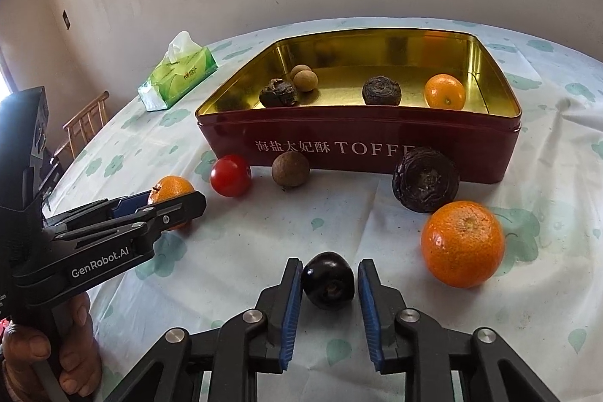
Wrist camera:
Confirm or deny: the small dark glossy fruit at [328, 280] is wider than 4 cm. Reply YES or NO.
NO

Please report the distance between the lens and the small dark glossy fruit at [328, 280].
That's 10.9 cm.

